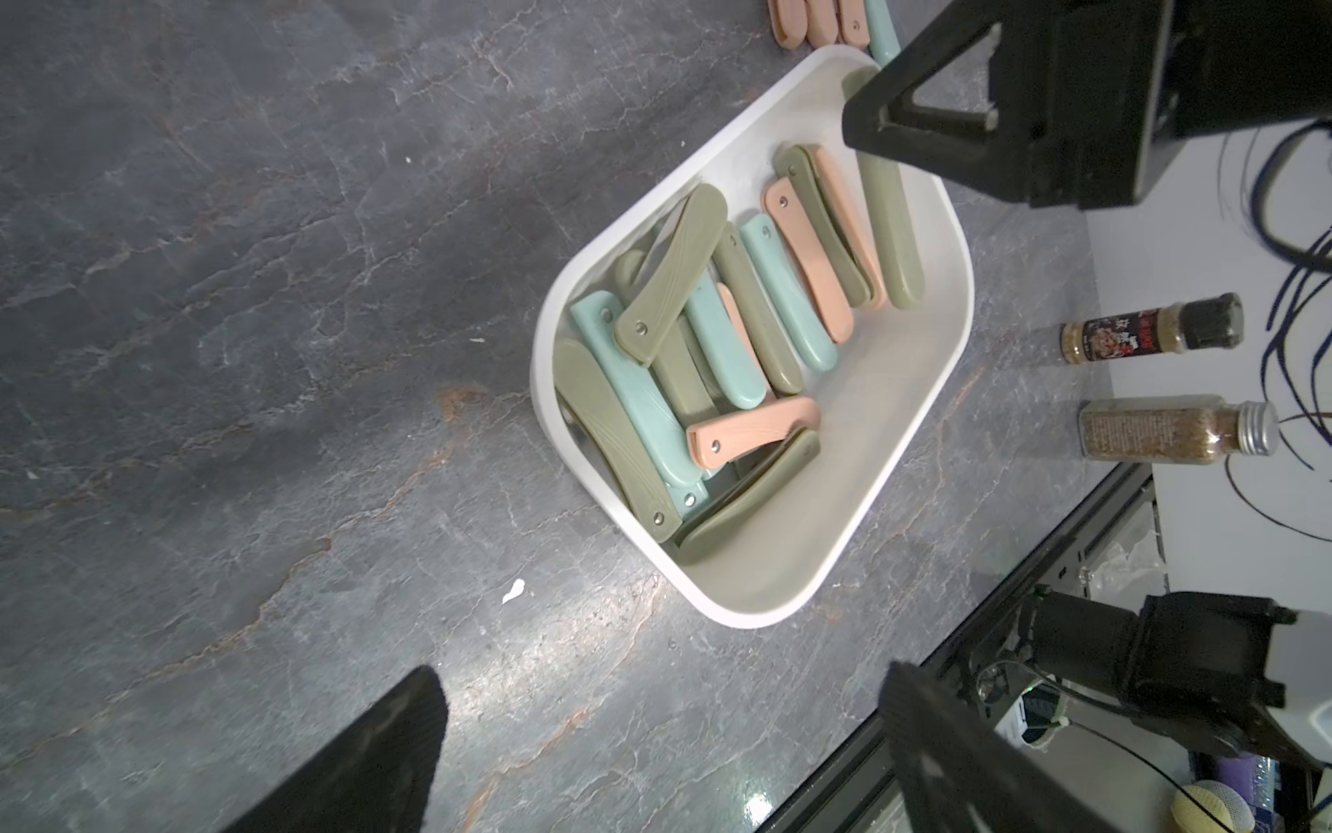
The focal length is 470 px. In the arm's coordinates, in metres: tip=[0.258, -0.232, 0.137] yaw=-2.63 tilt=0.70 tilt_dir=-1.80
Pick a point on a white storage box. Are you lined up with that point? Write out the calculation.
White storage box: pixel (751, 585)
Where the gripper would land if lowered vertically: (517, 549)
Error right in the image ≈ 0.093 m
Error up in the image ≈ -0.016 m
Image right, in the arm's axes = (cos(yaw), sin(yaw)) = (cos(-2.63), sin(-2.63)) = (-0.872, -0.490)
Image up, in the arm's axes = (-sin(yaw), cos(yaw)) = (0.490, -0.872)
Move = error right * image right + error up * image up = 0.093 * (-0.872, -0.490) + (-0.016) * (0.490, -0.872) = (-0.089, -0.032) m
Goal = tip + move = (0.258, -0.232) + (-0.089, -0.032) = (0.169, -0.264) m
Distance to move = sqrt((-0.089)^2 + (-0.032)^2) = 0.095 m
Lined up (within 0.02 m)? 0.095 >= 0.02, so no
